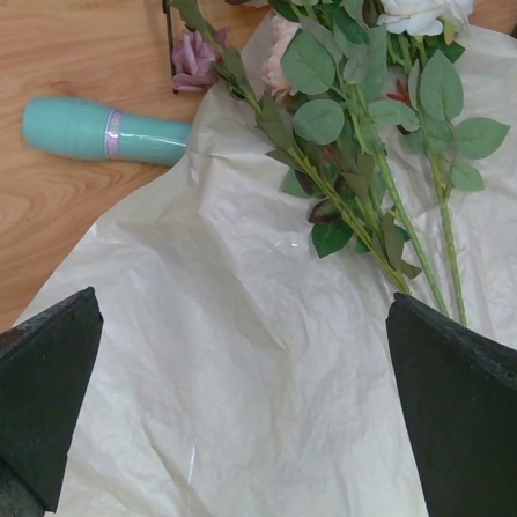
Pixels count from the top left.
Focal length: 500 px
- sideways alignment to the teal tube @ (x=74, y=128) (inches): left by 4.9
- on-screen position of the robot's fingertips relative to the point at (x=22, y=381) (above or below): above
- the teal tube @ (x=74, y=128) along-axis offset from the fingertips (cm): 20.7
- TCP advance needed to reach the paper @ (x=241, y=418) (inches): 1.6
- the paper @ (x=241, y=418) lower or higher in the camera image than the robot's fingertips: lower
